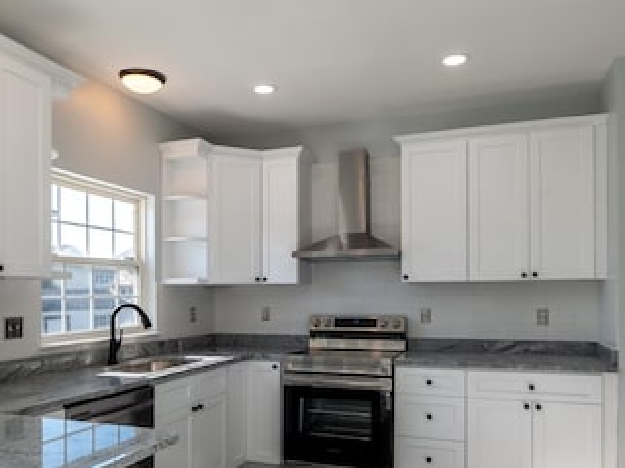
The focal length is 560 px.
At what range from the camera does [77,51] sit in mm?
3016

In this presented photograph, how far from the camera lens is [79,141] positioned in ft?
10.8

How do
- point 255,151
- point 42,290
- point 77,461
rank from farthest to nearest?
1. point 255,151
2. point 42,290
3. point 77,461

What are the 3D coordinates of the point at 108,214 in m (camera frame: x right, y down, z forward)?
(-1.39, -0.13, 3.72)

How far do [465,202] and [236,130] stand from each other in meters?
1.95

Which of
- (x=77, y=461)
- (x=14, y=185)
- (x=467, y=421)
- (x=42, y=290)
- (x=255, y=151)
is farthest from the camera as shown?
(x=255, y=151)

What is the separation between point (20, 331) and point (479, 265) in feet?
9.39

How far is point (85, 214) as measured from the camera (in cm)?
348

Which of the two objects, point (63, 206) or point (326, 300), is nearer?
point (63, 206)

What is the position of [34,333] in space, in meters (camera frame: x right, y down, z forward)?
(-1.50, 0.54, 2.89)

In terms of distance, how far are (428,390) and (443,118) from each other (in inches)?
80.1

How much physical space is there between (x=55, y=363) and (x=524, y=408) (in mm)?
2771

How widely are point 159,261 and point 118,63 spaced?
1.44 m

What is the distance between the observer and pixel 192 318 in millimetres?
4409

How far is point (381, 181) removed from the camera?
4.46 metres

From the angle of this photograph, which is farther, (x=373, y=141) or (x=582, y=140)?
(x=373, y=141)

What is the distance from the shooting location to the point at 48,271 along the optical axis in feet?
8.49

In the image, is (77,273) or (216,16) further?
(77,273)

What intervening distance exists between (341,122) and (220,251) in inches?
56.0

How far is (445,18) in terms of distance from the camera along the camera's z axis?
281cm

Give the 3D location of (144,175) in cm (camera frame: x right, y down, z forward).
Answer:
(-120, -41, 390)

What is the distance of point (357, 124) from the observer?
14.9ft

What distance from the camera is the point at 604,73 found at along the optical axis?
3606 millimetres
